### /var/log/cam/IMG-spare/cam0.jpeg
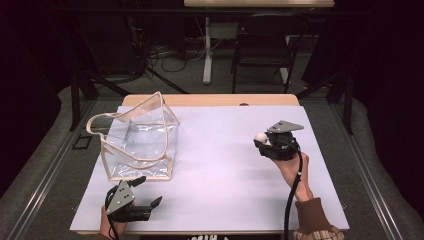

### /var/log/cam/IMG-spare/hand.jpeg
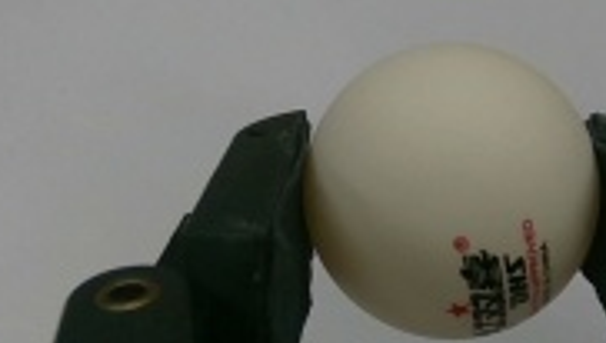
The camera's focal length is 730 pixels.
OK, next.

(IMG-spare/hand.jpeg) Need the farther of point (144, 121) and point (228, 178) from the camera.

point (144, 121)

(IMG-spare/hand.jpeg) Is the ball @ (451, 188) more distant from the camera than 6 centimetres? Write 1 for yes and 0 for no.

1

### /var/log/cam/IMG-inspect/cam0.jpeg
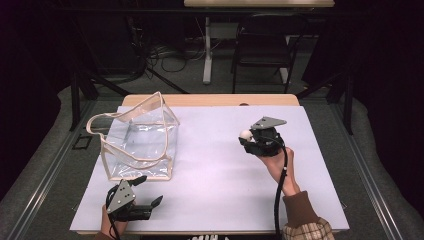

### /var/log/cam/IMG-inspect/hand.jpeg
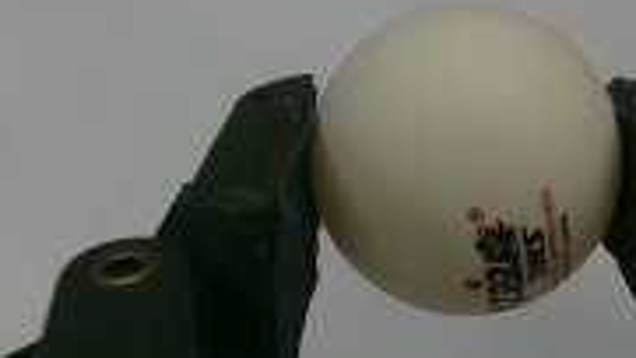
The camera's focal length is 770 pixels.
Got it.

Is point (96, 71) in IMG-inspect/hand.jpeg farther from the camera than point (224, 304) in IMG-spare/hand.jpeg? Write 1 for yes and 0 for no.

1

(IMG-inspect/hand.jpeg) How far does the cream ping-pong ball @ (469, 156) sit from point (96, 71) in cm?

21.9

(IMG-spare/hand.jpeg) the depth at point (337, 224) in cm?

8.5

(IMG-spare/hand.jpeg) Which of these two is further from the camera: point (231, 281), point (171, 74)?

point (171, 74)

